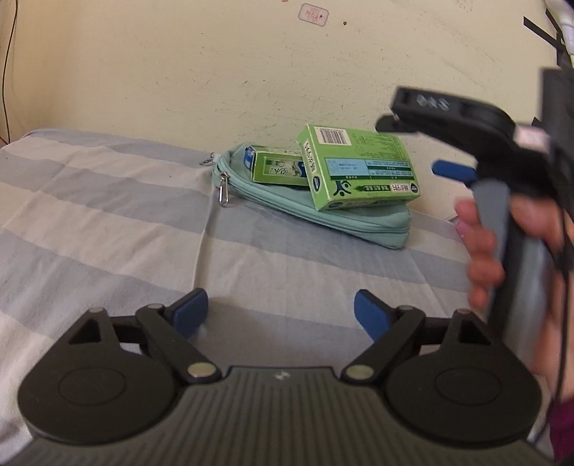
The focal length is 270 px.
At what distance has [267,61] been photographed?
0.272 m

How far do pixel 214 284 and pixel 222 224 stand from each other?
0.065 meters

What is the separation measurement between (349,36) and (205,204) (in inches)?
10.09

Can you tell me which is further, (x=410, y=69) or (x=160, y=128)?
(x=160, y=128)

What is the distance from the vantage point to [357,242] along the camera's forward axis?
25.1 cm

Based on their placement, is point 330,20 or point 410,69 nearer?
point 330,20

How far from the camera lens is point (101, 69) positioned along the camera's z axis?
0.256m

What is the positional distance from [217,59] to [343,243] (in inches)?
10.13

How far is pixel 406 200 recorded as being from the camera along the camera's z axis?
0.266 metres

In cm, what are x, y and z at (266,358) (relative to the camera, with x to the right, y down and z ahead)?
(-0.8, 7.0, 13.4)

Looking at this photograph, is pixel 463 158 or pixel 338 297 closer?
pixel 338 297

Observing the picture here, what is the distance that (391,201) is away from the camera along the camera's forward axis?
25.4 cm

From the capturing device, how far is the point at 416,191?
0.255 m

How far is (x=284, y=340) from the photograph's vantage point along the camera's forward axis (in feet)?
0.482

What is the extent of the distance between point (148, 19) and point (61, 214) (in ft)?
0.845

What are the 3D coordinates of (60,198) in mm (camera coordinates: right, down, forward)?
(-200, -30, 182)

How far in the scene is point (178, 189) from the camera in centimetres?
24.3

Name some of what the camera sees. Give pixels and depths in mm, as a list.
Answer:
- teal zipper pouch [323, 215]: 237 mm
- smaller green box [278, 168]: 248 mm
- bed sheet [107, 222]: 180 mm
- cream wall [215, 71]: 278 mm
- large green box [358, 171]: 233 mm
